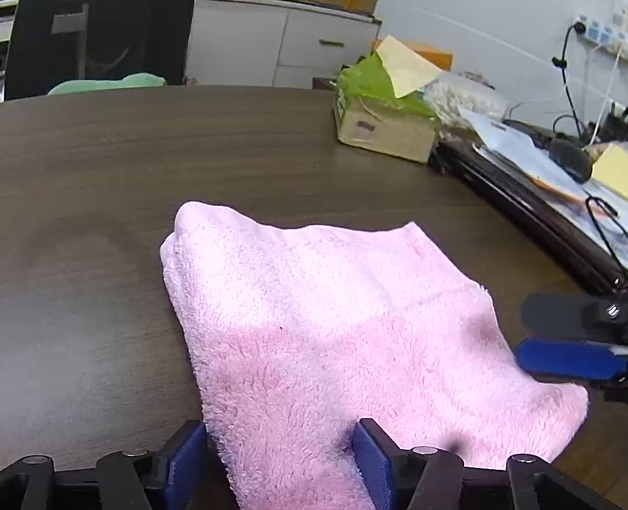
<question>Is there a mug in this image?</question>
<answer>Nope</answer>
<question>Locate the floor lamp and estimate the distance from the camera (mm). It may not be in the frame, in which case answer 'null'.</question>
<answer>null</answer>
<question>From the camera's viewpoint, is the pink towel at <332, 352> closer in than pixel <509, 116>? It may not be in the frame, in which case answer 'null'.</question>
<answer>Yep</answer>
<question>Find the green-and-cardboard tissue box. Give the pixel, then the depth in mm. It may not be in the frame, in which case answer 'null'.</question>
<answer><384, 117>, 424mm</answer>
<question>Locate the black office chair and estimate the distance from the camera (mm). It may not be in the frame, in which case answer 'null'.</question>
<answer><101, 29>, 852mm</answer>
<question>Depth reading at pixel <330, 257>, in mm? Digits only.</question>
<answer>241</answer>
